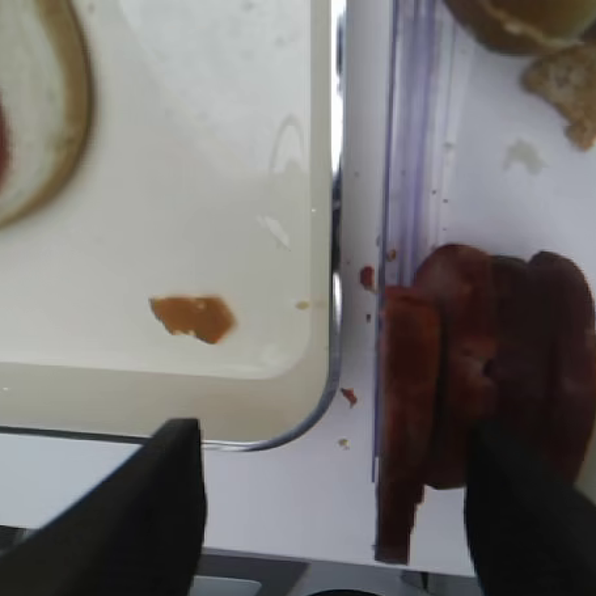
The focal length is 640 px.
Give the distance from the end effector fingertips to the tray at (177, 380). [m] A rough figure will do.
0.10 metres.
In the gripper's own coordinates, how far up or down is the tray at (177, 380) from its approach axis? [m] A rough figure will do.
0.03 metres down.
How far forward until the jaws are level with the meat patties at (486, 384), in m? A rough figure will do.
0.02 metres.
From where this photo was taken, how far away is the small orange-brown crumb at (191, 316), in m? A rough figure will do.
0.20 metres.
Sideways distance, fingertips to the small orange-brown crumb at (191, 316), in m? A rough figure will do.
0.04 metres left.
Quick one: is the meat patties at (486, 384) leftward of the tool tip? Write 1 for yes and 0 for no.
0
